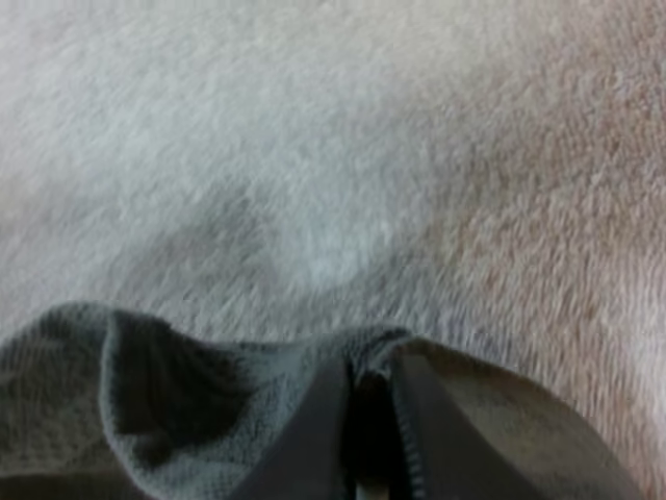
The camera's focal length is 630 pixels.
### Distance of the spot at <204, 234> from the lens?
26.4 cm

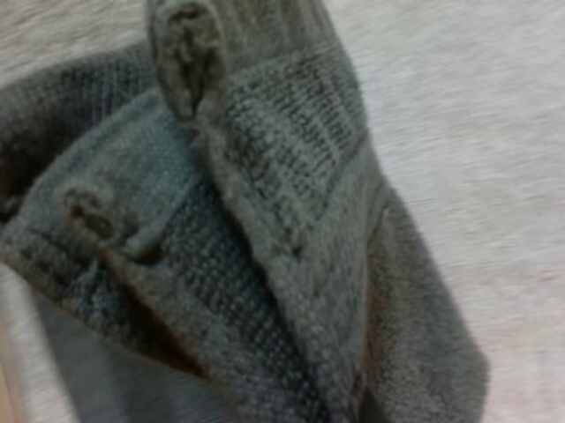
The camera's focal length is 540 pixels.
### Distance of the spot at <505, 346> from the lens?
24.4 cm

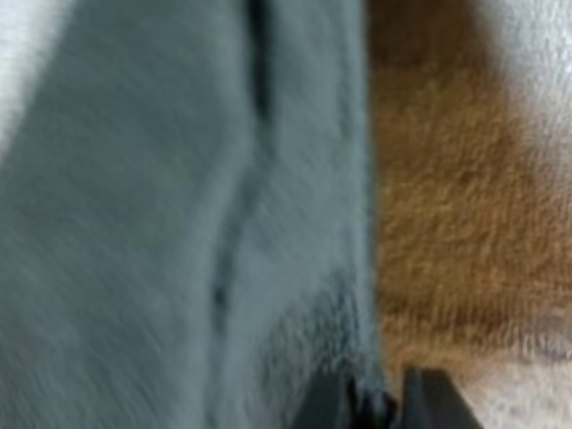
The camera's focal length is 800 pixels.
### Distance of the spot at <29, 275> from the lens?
20.7 cm

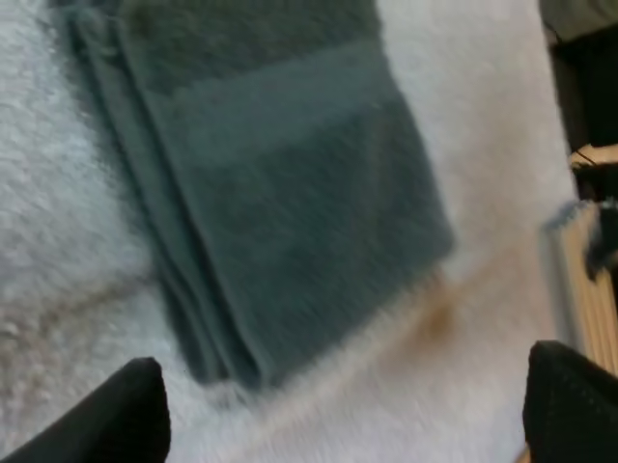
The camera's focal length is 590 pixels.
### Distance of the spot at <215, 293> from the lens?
18.0 cm

